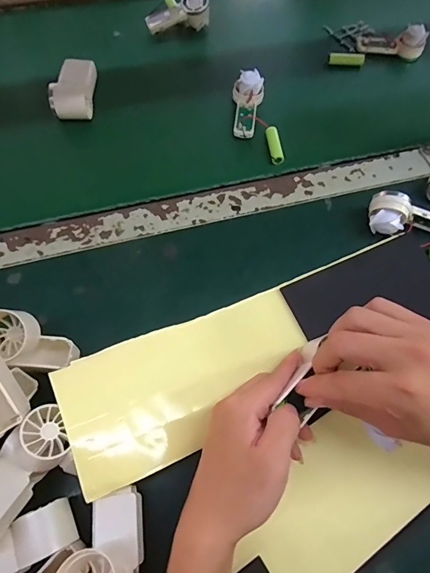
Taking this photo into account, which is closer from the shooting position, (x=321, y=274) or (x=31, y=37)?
(x=321, y=274)

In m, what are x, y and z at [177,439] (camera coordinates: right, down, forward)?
(-0.031, 0.125, 0.314)

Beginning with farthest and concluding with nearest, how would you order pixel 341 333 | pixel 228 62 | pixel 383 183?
pixel 228 62
pixel 383 183
pixel 341 333

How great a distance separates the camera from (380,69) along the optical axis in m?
0.564

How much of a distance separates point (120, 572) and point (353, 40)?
69.2 cm

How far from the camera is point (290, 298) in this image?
0.382m

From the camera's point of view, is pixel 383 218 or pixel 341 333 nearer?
pixel 341 333

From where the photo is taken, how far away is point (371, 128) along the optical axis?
0.579 m

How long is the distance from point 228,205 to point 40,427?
0.283m

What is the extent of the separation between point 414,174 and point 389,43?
24.0 centimetres

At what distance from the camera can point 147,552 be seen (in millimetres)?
294

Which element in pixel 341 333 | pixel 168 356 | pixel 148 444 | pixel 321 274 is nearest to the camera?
pixel 341 333

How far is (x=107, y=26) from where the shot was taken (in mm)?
584

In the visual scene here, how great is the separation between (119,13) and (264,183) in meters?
0.390

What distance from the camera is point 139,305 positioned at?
384 millimetres

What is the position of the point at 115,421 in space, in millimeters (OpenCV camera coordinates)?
(-78, 106, 302)

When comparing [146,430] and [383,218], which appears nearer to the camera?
[146,430]

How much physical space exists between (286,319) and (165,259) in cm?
13.9

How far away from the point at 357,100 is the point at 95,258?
0.455 metres

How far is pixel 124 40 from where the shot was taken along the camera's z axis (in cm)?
57.7

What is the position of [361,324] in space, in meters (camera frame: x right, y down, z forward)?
(0.103, 0.027, 0.268)

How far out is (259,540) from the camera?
0.971ft

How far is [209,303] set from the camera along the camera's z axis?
15.11 inches
